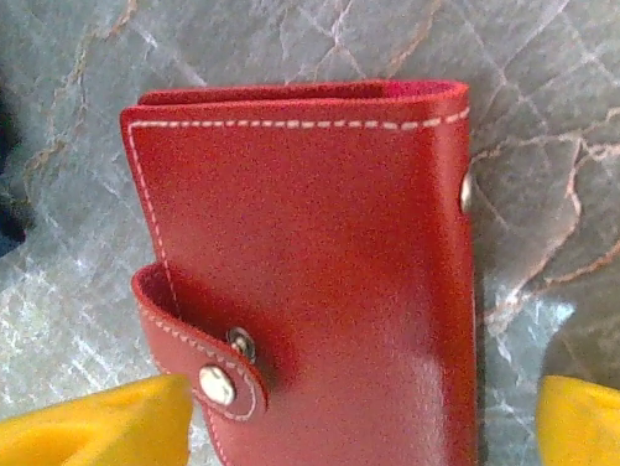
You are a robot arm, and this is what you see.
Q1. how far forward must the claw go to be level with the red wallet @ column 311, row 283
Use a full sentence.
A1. In the gripper's forward direction, the gap from the tips to the red wallet @ column 311, row 283 measures 0.7 cm.

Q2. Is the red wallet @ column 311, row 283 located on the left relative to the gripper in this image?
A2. yep

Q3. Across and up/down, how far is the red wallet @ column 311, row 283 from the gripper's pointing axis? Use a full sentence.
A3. The in-plane displacement from the gripper axis to the red wallet @ column 311, row 283 amounts to 1.0 cm to the left and 2.2 cm up.

